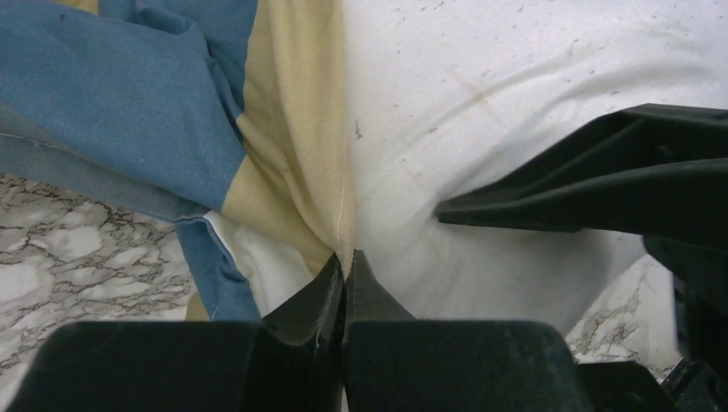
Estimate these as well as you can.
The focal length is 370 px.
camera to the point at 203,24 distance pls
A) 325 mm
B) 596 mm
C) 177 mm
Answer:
C
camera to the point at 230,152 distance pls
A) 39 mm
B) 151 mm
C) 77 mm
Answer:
B
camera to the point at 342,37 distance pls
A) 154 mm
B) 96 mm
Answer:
A
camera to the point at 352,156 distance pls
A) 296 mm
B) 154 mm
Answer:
B
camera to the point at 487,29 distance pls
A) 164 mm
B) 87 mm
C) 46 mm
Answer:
A
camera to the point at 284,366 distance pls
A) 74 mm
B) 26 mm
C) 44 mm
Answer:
C
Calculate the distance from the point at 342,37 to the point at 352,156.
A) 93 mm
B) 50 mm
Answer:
B
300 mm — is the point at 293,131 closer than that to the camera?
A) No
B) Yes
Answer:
B
